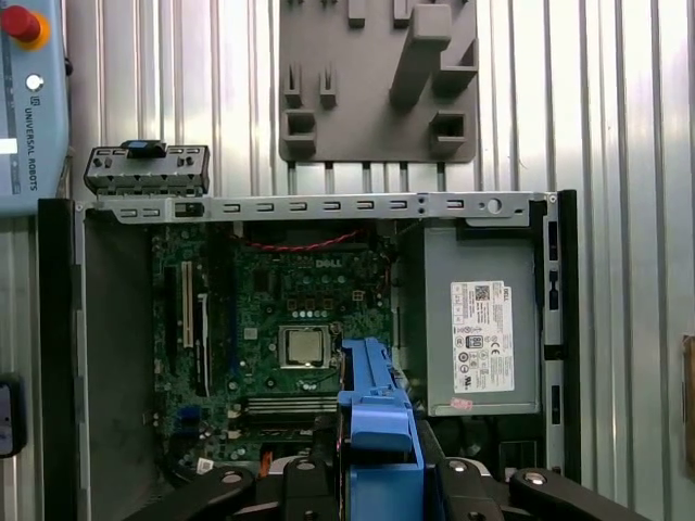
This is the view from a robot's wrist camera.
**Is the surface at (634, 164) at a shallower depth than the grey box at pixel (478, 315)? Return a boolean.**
false

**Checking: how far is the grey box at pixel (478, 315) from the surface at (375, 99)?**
265 millimetres

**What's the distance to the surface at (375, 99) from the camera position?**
449 millimetres

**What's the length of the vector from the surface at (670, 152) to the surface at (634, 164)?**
42 millimetres

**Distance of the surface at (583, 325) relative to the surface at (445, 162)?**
231 millimetres

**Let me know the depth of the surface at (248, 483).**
100 millimetres

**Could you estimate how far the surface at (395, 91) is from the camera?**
429 millimetres

